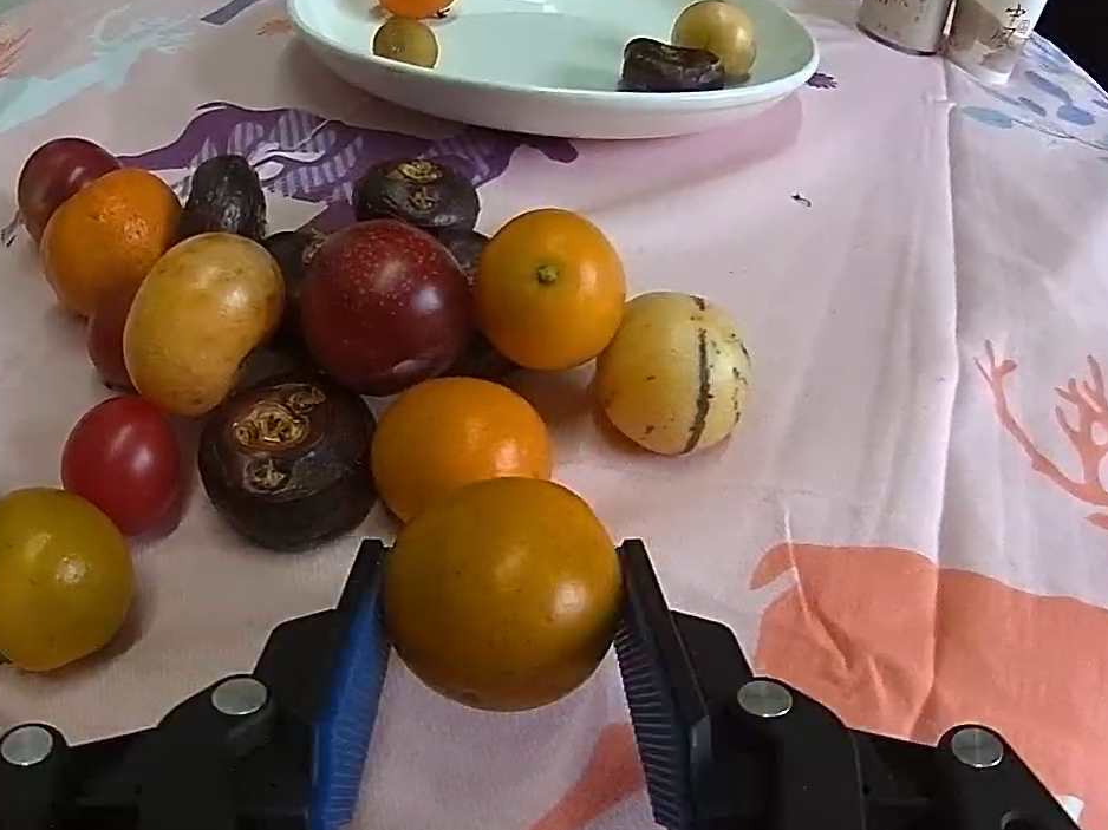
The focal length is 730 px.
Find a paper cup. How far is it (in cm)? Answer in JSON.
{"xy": [996, 6], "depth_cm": 35.7}
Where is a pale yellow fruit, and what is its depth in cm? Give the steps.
Location: (675, 368)
Endpoints: (639, 445), (712, 305)
Span in pixels = sqrt((712 - 639)^2 + (445 - 305)^2) = 158 px
Actual span ≈ 3.7 cm
Distance from the camera = focal length * actual span / span in pixels = 730 * 3.7 / 158 = 17.1 cm
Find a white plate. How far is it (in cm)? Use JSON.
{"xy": [543, 17], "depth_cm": 36.7}
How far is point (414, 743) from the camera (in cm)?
12.3
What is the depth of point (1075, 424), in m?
0.184
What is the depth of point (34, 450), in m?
0.163
